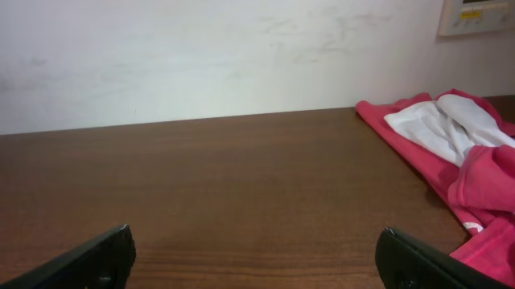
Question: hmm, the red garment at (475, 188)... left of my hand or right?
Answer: It's right for the red garment at (475, 188).

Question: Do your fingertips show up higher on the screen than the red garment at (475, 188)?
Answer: No.

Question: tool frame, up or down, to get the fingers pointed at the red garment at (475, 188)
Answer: Shift down.

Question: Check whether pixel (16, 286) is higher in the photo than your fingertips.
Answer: No.

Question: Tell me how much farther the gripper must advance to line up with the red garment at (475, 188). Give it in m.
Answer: Looks like 0.171 m.

